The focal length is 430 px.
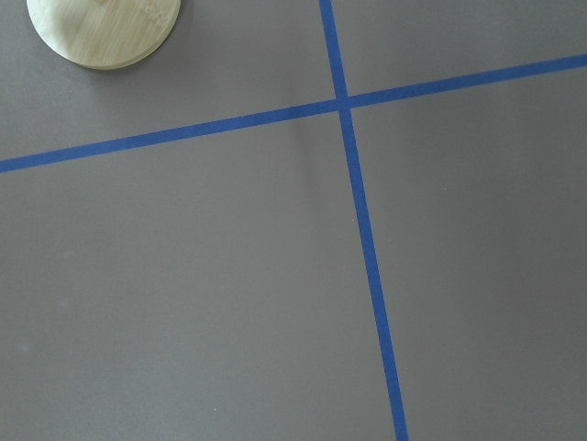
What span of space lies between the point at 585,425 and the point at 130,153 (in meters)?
0.443

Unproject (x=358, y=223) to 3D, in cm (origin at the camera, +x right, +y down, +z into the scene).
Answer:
(5.4, 0.1, 35.6)

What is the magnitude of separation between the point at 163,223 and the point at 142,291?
0.060 metres

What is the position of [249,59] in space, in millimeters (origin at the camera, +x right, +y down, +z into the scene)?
(-37, -137, 356)

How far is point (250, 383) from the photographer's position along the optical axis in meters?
0.360

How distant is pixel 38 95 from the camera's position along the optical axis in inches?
14.23

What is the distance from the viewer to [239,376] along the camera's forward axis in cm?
36.0

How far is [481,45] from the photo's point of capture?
35.1cm

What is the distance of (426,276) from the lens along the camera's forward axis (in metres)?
0.354

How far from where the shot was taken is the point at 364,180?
35.5cm

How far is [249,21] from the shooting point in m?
0.356

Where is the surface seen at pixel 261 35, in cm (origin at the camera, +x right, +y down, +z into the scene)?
(-2.7, -15.6, 35.6)

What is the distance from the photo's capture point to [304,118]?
0.356 metres

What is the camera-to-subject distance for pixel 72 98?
0.361m

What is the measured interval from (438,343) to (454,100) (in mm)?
201

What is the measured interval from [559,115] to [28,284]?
467 mm

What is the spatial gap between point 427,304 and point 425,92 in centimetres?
17.6

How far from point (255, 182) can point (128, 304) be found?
0.489ft
